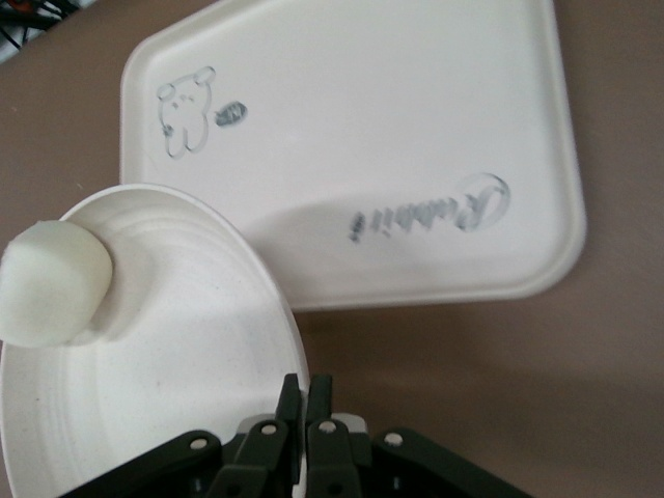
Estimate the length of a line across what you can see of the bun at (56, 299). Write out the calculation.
True size ≈ 6.1 cm
Endpoints: (56, 220), (56, 346)
Size in pixels = 346 - 220 = 126 px
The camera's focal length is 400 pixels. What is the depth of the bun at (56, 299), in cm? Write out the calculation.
Distance from the camera = focal length × true size / size in pixels = 400 × 6.1 / 126 = 19.4 cm
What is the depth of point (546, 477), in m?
0.18
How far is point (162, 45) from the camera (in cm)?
31.8
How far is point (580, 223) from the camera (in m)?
0.18
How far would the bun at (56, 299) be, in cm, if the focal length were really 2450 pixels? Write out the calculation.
Distance from the camera = focal length × true size / size in pixels = 2450 × 6.1 / 126 = 118.6 cm
